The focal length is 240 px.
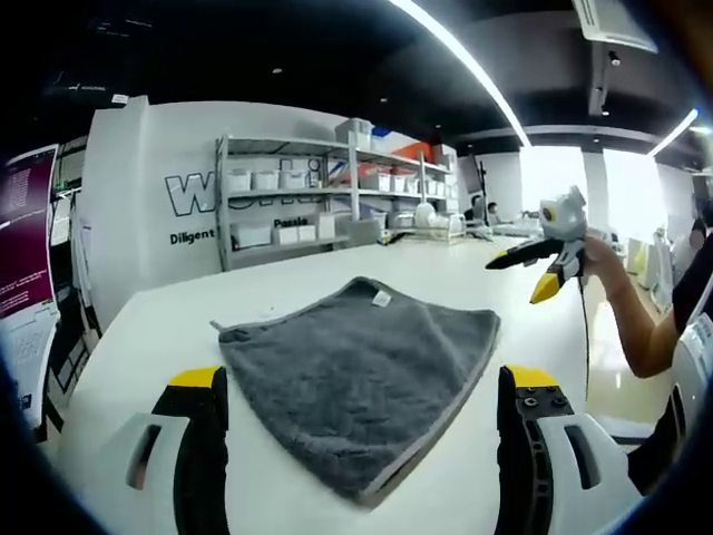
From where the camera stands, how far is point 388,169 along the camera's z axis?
4098mm

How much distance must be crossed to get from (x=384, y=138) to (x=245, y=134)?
278.6 cm

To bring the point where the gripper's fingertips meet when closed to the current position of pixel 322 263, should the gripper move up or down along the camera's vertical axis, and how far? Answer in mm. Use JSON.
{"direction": "up", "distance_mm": 65}

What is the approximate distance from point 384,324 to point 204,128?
9.606 ft

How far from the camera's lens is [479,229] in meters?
1.626

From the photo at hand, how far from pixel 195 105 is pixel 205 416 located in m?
3.182

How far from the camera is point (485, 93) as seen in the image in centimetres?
258.2

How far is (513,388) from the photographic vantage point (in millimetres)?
75

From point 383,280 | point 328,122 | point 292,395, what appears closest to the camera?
point 292,395

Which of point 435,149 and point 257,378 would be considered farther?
point 435,149

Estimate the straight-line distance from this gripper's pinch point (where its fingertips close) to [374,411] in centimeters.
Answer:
12.1

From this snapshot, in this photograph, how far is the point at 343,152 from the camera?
2882 millimetres

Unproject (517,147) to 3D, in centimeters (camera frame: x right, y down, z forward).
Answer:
(390.3, -297.7, 439.4)

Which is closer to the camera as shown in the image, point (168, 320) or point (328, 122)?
point (168, 320)

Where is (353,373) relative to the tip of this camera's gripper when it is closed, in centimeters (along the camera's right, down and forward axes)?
(-0.7, 7.9, 14.2)

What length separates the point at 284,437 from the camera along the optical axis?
0.546ft

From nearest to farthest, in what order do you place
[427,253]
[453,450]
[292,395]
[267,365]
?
[453,450], [292,395], [267,365], [427,253]

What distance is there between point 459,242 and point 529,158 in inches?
207.16

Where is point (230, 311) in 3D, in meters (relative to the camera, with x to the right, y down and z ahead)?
(-0.309, 0.105, 0.489)

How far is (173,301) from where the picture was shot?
0.555 metres

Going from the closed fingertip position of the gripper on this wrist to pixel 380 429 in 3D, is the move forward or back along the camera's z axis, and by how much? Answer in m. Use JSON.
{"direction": "forward", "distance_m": 0.053}

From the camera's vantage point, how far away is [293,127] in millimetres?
2713

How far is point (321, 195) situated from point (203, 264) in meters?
1.804

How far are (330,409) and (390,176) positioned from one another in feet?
11.362

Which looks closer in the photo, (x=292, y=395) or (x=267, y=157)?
(x=292, y=395)

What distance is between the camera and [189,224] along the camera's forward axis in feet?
6.665

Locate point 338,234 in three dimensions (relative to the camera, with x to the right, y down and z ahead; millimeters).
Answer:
(-293, -409, 2970)
